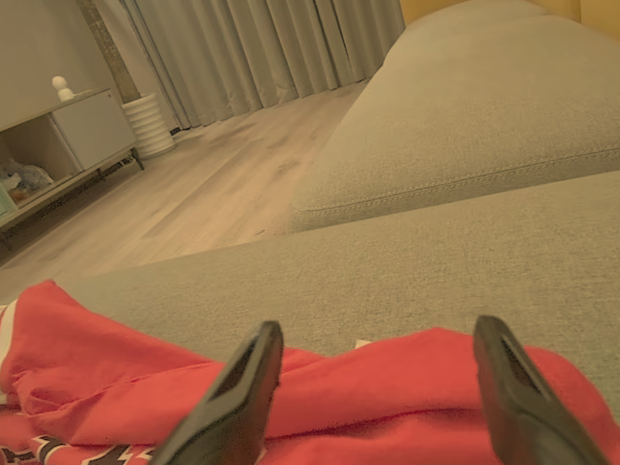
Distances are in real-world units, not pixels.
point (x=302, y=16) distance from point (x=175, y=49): 1.0 m
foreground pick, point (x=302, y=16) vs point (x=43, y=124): point (x=43, y=124)
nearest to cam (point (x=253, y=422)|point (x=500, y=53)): point (x=253, y=422)
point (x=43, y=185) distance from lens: 2.7 m
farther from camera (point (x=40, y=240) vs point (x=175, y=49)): point (x=175, y=49)
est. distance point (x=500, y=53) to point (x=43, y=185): 2.5 m
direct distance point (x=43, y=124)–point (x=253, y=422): 2.9 m
